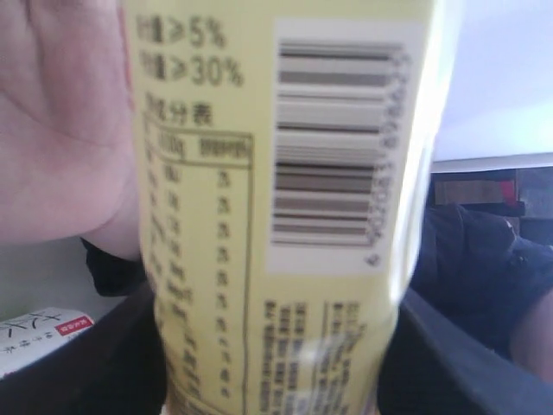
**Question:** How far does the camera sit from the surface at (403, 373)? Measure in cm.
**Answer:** That's 9.1 cm.

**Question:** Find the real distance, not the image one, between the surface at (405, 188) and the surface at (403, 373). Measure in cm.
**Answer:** 4.7 cm or so.

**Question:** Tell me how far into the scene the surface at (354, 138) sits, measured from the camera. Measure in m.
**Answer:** Maybe 0.062 m.

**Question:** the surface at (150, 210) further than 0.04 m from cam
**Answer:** Yes.

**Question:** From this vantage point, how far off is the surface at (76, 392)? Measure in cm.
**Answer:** It's roughly 6.2 cm from the lens.

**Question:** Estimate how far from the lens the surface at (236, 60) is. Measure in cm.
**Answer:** Close to 5.8 cm.

